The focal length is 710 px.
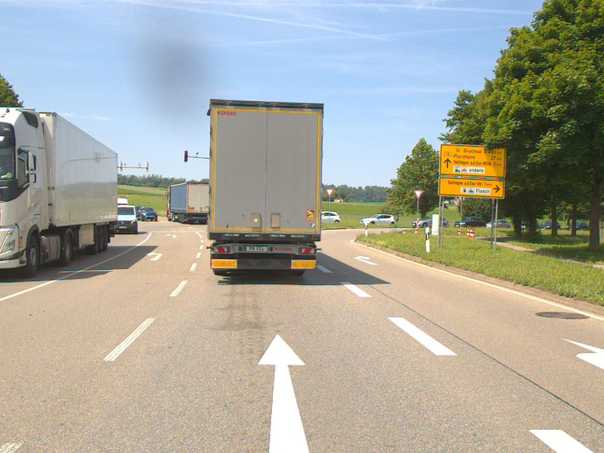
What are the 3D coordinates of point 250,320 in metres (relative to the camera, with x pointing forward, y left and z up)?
(10.50, 0.77, -1.32)

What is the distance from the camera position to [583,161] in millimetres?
26920

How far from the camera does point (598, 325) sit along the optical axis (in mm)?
10586

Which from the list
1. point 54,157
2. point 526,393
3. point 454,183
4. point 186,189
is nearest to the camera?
point 526,393

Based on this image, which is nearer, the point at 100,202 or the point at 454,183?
the point at 100,202

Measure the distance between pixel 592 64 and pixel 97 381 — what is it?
87.4 ft

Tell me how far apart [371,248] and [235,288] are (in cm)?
1990

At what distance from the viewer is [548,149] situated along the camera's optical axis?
88.7 feet

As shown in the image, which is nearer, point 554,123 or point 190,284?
point 190,284

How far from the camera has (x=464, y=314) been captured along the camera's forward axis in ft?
38.3

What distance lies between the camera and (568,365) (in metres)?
7.60

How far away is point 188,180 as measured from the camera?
231 feet

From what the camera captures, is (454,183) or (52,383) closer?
(52,383)

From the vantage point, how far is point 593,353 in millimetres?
8313

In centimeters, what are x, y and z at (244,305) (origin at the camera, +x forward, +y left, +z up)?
(1234, 99, -130)

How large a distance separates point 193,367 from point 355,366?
1696 millimetres

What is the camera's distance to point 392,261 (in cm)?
2533

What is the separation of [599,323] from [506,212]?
142 ft

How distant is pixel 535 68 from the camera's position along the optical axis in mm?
30425

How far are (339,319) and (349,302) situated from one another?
6.60 feet

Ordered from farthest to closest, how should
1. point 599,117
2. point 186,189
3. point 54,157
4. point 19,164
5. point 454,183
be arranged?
point 186,189, point 454,183, point 599,117, point 54,157, point 19,164

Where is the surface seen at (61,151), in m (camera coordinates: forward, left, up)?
(19.30, 6.54, 1.95)

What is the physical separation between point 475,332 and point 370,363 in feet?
9.59
